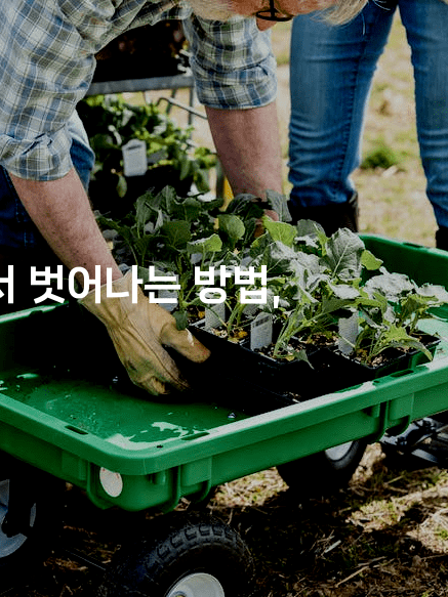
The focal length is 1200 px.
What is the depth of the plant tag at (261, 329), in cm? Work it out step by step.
Edge pixels: (262, 312), (260, 350)
Physical size ≈ 6.6 cm
Apparent size = sqrt((262 - 260)^2 + (350 - 312)^2) = 38 px
Distance = focal length * physical size / apparent size = 1200 * 6.6 / 38 = 208.4 cm
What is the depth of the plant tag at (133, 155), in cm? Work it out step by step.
Edge pixels: (134, 138), (134, 176)
Physical size ≈ 10.1 cm
Apparent size = 176 - 138 = 38 px
Distance = focal length * physical size / apparent size = 1200 * 10.1 / 38 = 318.9 cm
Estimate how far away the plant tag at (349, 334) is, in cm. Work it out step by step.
Edge pixels: (353, 312), (350, 355)
Physical size ≈ 7.4 cm
Apparent size = sqrt((353 - 350)^2 + (355 - 312)^2) = 43 px
Distance = focal length * physical size / apparent size = 1200 * 7.4 / 43 = 206.5 cm
